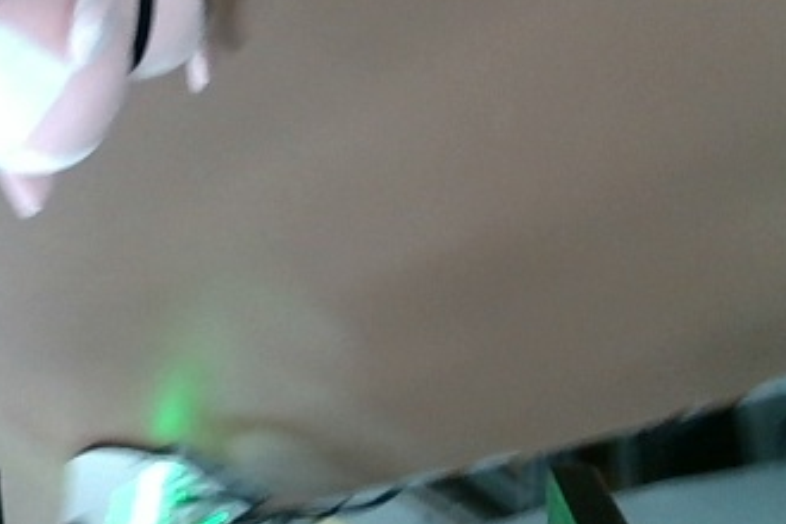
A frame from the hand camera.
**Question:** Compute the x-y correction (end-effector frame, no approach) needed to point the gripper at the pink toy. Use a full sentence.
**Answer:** To center the pink toy on the tool axis, the gripper moves 13.7 centimeters to the left and 6.6 centimeters up.

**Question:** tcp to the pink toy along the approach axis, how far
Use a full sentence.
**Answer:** Along the gripper's pointing direction, the pink toy lies ahead of the fingertips by 29.6 centimeters.

